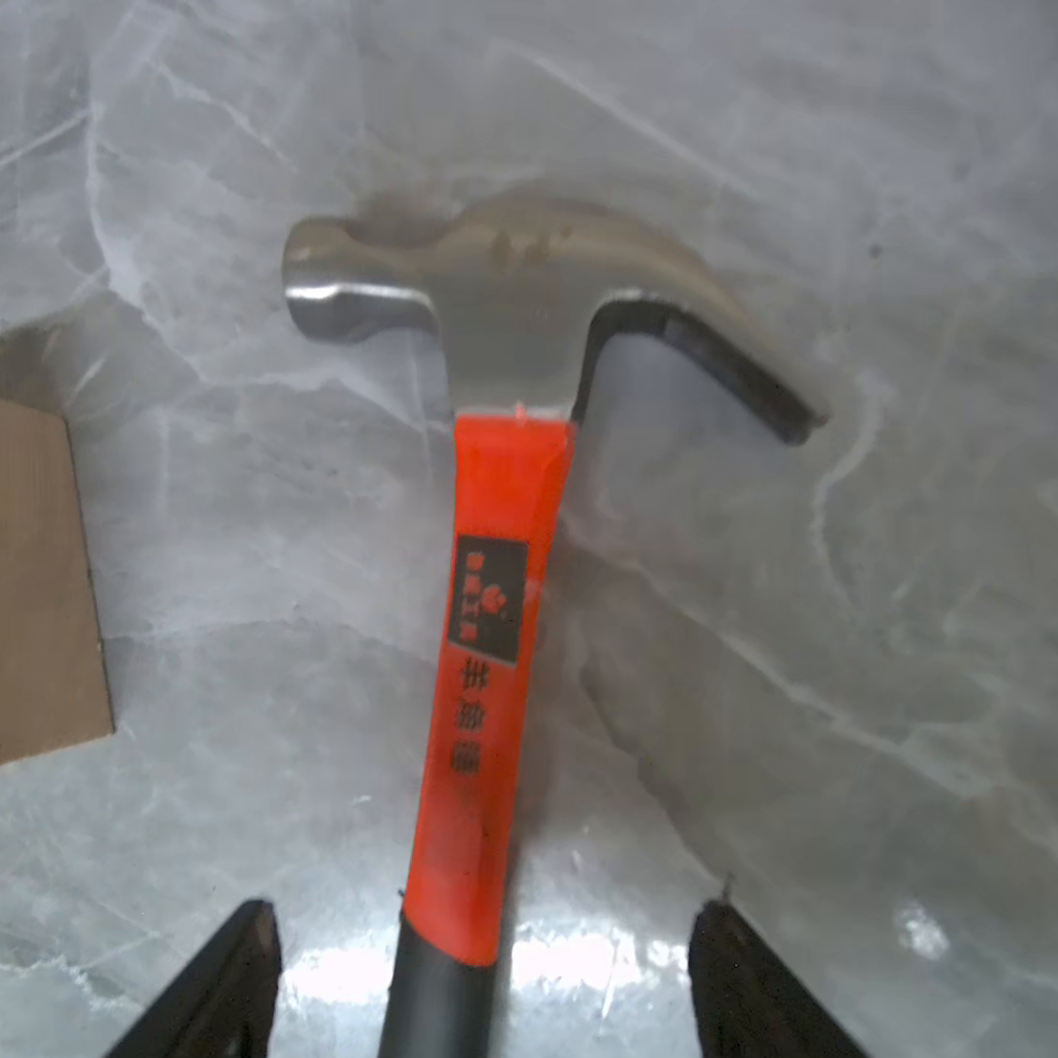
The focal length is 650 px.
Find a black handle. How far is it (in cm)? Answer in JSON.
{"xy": [436, 1024], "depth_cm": 12.7}
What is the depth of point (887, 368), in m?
0.12
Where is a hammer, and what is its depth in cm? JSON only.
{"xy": [538, 274], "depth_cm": 12.3}
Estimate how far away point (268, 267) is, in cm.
15.6
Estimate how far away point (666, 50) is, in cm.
13.5
